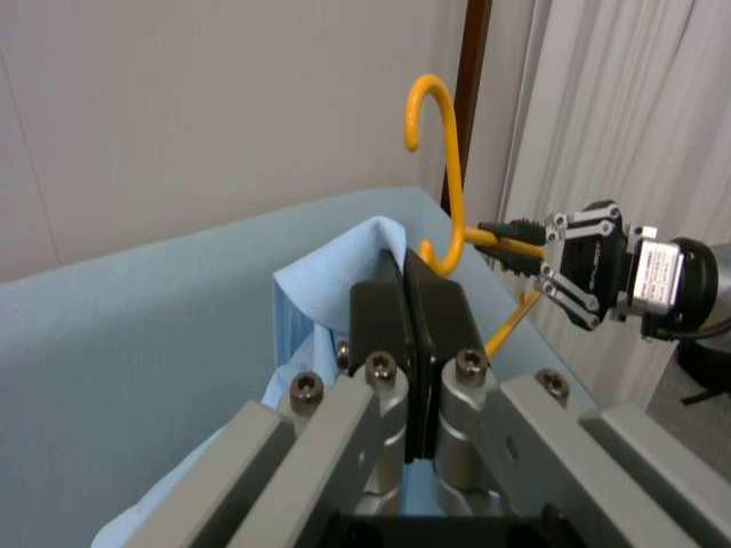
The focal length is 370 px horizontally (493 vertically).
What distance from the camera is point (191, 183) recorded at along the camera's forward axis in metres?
0.590

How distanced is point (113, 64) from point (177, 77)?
0.078 m

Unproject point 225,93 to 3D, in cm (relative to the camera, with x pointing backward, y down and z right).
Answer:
(-57.9, -21.3, -21.3)

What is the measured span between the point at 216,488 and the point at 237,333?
1.740ft

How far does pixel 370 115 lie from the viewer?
766 millimetres

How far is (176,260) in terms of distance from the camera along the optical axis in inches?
20.16

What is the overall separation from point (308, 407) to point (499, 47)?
3.488 feet

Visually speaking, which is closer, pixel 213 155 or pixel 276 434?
pixel 276 434

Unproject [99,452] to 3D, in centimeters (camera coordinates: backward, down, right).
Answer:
(-48.5, 17.6, -34.5)

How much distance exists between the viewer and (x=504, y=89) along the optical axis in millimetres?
1033

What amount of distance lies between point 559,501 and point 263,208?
0.661 m

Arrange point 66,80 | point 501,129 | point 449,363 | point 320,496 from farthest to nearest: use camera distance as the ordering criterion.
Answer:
point 501,129 → point 66,80 → point 449,363 → point 320,496

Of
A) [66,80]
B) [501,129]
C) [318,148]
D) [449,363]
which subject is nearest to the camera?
[449,363]

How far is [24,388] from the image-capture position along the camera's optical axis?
0.421m

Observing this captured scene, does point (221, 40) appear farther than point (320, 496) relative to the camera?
Yes

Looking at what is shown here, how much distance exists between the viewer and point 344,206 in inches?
27.50

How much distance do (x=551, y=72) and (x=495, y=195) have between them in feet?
0.990

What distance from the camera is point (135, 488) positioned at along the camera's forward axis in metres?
0.527

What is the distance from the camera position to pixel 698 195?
82.3cm

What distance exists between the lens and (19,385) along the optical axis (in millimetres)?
418

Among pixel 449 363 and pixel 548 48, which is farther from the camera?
pixel 548 48

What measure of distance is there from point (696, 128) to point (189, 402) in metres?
1.083

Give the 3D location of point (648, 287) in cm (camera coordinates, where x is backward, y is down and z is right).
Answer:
(-34.8, 0.9, 27.1)
